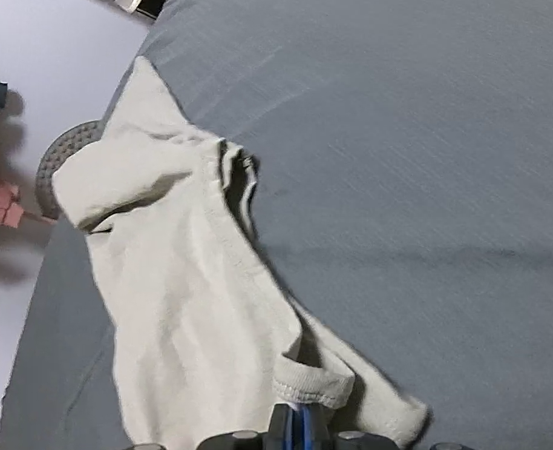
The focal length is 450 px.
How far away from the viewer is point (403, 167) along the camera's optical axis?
18.3 centimetres

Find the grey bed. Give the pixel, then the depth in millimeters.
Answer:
(504,131), 151 millimeters

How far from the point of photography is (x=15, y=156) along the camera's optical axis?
4.868 ft

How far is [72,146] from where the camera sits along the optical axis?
1.56 m

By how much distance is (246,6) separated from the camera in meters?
0.34

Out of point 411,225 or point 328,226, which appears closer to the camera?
point 411,225

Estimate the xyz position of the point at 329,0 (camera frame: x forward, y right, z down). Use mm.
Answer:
(258, 31, -144)

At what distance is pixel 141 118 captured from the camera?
0.42 m

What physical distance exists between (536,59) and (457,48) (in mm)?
39

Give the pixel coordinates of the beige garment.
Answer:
[195, 301]

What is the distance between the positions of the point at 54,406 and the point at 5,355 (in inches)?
33.76

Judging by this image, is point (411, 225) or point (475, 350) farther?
point (411, 225)

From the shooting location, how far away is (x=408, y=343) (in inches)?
6.15

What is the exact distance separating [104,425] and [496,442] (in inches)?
12.82

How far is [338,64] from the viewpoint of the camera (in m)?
0.23

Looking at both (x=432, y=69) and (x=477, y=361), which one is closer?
(x=477, y=361)

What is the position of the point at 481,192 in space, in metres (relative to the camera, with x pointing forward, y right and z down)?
(0.152, 0.074, -0.014)

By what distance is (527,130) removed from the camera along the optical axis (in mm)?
144

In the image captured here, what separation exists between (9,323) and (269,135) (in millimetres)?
1339
